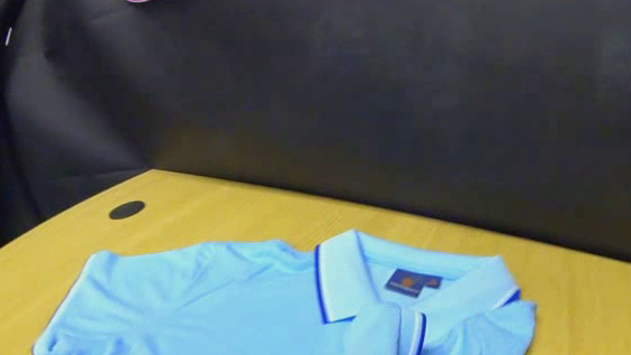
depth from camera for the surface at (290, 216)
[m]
0.409

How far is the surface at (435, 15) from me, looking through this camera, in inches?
11.4

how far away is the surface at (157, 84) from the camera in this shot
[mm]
466

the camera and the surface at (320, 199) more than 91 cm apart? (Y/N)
N

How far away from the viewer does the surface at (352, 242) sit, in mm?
314

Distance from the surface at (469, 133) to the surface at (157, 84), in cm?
41.2

